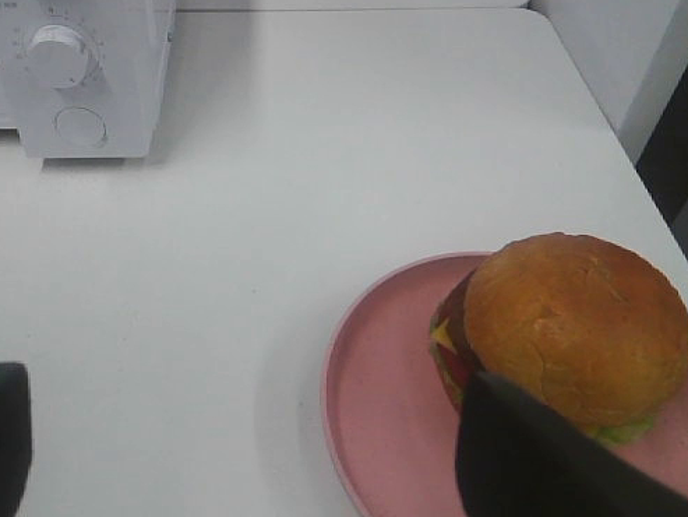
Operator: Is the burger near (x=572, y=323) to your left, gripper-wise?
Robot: No
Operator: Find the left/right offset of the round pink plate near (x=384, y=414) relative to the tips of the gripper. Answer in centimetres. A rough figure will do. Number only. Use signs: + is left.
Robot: -8
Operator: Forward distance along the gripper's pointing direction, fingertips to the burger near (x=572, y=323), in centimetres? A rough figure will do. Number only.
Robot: 16
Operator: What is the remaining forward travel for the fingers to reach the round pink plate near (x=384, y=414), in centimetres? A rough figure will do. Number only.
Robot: 22
